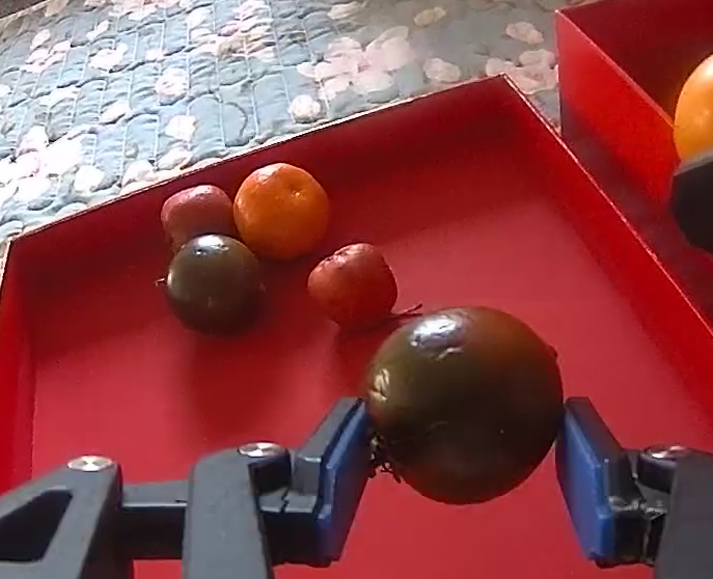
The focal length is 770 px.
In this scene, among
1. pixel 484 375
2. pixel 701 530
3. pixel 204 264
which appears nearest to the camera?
pixel 701 530

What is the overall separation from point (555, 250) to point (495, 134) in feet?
0.248

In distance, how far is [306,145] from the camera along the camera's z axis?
0.328m

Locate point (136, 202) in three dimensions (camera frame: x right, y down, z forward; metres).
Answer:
(-0.097, -0.036, 0.328)

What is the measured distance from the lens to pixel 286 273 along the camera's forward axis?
312mm

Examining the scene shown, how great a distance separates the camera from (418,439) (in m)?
0.139

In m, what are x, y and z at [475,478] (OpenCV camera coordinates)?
(0.021, 0.035, 0.138)

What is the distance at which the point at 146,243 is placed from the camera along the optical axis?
337 millimetres

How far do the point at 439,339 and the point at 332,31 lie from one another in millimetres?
357

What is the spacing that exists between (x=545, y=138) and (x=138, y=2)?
404 mm

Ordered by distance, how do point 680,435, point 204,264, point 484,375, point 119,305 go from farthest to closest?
point 119,305, point 204,264, point 680,435, point 484,375

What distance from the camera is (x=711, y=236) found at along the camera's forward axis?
11.2 centimetres

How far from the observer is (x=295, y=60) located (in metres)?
0.439

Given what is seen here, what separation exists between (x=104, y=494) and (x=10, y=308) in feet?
0.796

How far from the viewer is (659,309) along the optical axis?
0.787ft

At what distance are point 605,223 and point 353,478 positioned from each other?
17.1 centimetres

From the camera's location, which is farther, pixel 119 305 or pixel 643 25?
pixel 119 305

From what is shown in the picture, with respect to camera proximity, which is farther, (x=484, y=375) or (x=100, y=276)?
(x=100, y=276)

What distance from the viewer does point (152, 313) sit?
313 millimetres

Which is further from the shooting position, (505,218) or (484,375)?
(505,218)

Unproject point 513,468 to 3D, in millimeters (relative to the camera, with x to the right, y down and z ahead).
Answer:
(28, 33, 139)

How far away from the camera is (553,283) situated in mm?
277

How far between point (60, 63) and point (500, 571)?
464mm
